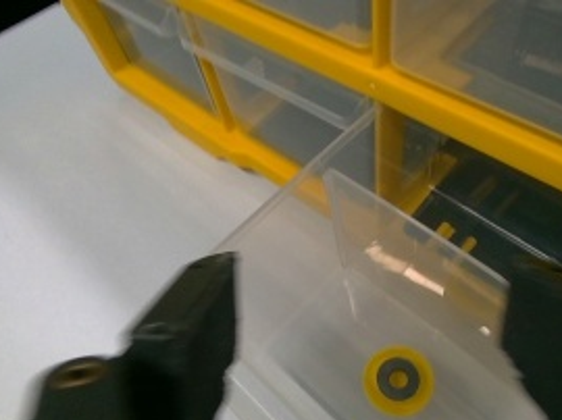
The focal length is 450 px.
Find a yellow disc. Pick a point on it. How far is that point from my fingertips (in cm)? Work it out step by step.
Where the fingertips would meet: at (361, 275), depth ≈ 11.2 cm
Yellow disc: at (398, 375), depth ≈ 19.3 cm
Forward = object depth - fingertip depth = 19.3 - 11.2 = 8.1 cm
Right of the fingertips ≈ 2.2 cm
Down from the fingertips ≈ 4.7 cm
Distance = √(forward² + right² + down²) = √(8.1² + 2.2² + 4.7²) = 9.6 cm
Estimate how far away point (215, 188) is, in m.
0.298
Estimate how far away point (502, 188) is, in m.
0.242
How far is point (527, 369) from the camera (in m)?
0.091
